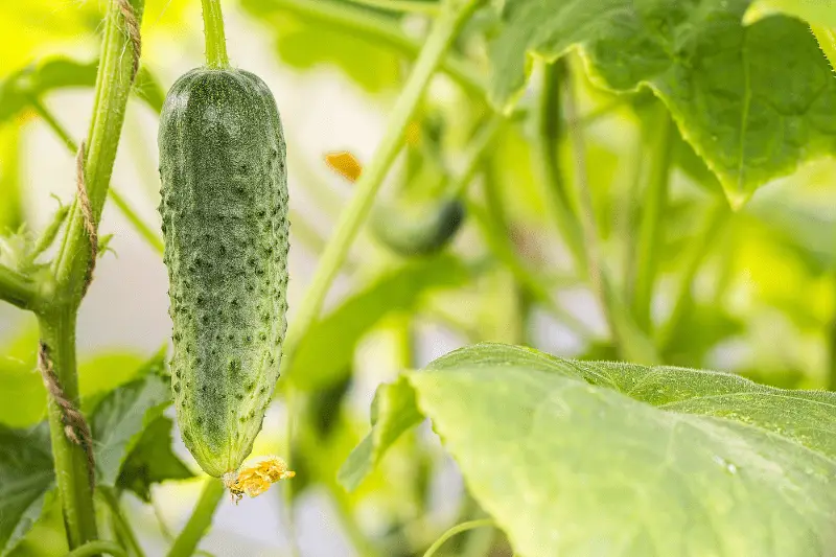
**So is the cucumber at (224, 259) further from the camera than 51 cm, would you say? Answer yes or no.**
No.

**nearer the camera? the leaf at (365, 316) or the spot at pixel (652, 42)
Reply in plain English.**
Pretty sure it's the spot at pixel (652, 42).

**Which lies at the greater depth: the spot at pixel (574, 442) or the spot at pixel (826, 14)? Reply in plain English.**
It would be the spot at pixel (826, 14).

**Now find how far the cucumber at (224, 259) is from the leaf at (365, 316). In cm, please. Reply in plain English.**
Roughly 25.4 cm.

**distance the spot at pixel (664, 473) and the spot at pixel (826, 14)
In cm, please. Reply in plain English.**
~13.9 cm

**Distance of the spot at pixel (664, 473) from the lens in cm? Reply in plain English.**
32.6 cm.

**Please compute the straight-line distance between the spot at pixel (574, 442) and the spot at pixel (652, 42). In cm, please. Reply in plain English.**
The distance is about 16.2 cm.

